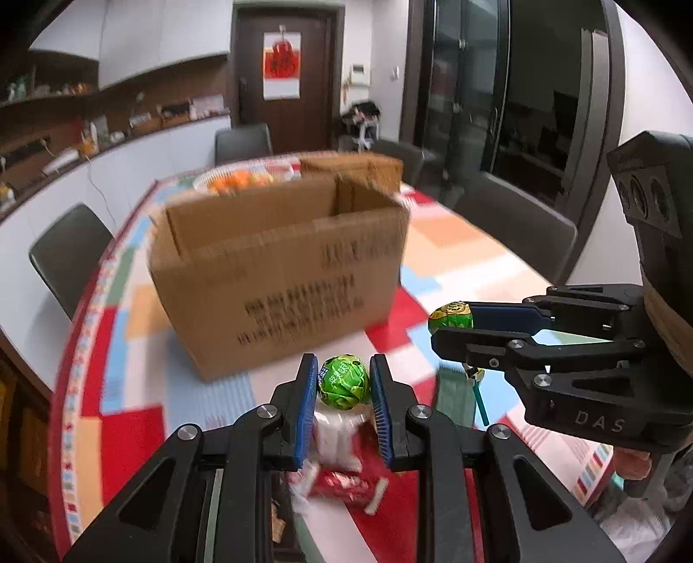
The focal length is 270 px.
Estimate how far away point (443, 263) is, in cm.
44.1
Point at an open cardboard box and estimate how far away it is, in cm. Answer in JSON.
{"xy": [282, 277], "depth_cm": 20.9}
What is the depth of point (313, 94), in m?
1.920
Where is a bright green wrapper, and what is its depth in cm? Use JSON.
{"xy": [344, 381], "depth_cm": 10.6}
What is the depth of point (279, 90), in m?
1.778
